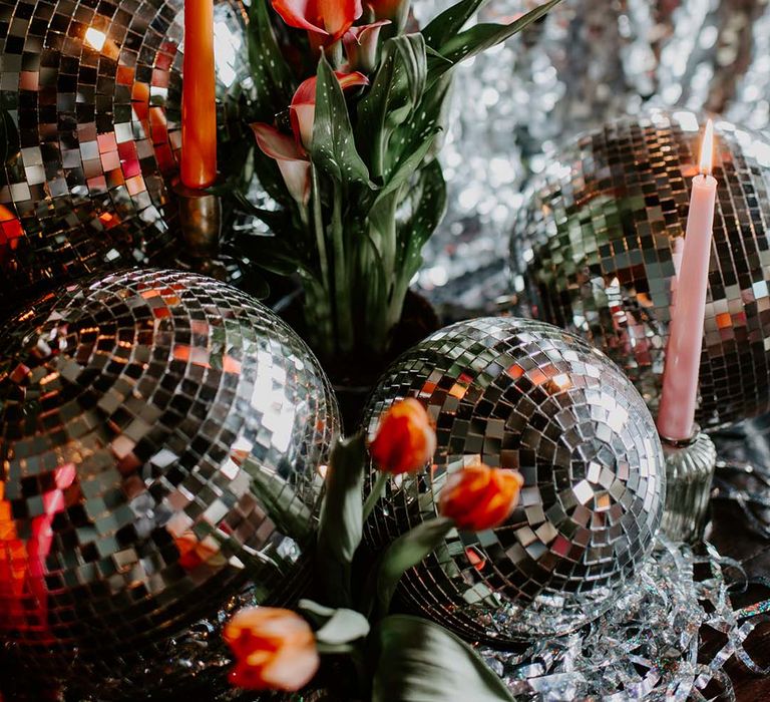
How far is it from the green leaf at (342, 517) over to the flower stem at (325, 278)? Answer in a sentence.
I get 239 mm.

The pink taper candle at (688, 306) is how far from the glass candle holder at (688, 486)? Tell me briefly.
Roughly 146 mm in a straight line.

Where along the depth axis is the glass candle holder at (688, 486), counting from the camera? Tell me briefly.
Approximately 828 mm.

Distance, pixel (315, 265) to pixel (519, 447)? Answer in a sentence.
That's roughly 237 mm.

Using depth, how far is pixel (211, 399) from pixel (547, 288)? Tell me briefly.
Roughly 310 mm.

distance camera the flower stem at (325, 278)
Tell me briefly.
Roughly 840 mm.

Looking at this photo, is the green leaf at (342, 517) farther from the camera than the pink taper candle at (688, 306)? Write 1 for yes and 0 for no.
0

